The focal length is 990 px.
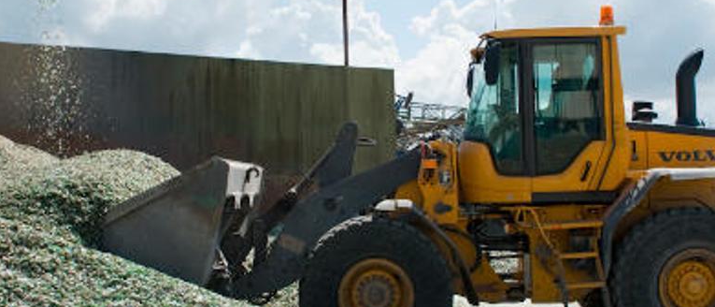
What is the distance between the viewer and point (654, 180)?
7303mm

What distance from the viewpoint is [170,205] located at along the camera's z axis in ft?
24.0

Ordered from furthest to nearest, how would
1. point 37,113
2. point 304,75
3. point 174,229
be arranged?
point 304,75
point 37,113
point 174,229

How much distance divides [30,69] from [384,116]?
6612 millimetres

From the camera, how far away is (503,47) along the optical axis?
24.6 ft

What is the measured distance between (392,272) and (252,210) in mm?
1766

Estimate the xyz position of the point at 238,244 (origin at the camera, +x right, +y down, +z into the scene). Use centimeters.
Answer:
(-98, 75, 820)

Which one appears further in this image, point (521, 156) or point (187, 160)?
point (187, 160)

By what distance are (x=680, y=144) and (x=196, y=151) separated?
31.9 feet

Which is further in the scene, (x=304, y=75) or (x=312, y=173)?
(x=304, y=75)

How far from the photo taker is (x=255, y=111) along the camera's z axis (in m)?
16.7

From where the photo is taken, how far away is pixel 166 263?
729 cm

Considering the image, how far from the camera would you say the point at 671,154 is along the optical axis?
781 cm

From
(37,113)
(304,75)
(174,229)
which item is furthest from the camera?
(304,75)

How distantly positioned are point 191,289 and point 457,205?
230 centimetres

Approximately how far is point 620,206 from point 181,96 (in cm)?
1004

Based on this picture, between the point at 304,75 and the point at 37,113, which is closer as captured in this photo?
the point at 37,113

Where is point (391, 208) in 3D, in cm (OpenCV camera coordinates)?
(24, 40, 719)

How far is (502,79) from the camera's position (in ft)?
24.7

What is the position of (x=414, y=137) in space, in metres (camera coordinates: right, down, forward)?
(1.48, -0.43, 25.69)

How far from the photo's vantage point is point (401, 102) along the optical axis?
93.3 ft

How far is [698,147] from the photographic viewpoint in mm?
7840

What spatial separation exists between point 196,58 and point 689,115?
977 cm
